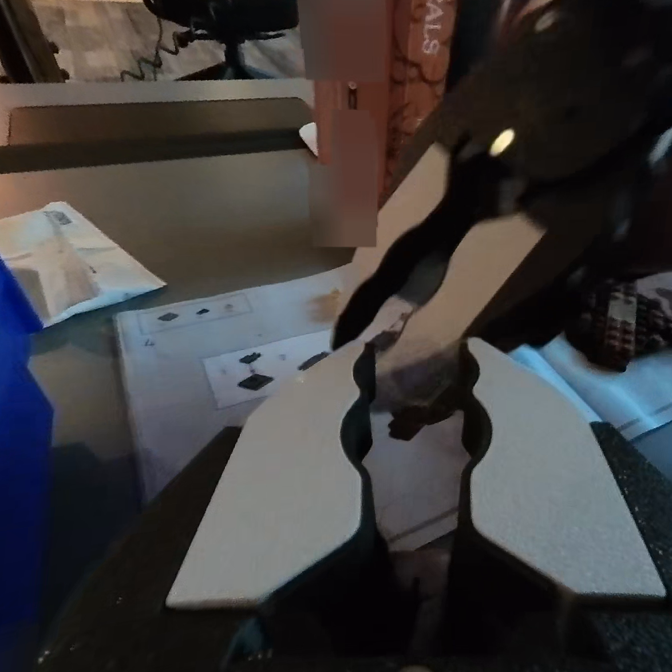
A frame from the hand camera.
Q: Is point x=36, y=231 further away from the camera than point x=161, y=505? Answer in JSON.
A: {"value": true}
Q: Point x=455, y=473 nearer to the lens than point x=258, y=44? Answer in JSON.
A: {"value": true}
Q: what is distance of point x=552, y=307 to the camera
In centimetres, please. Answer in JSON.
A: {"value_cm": 14.4}
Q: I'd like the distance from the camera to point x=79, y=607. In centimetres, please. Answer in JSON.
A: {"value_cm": 6.7}
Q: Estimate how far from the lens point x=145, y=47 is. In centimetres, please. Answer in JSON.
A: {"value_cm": 316.7}
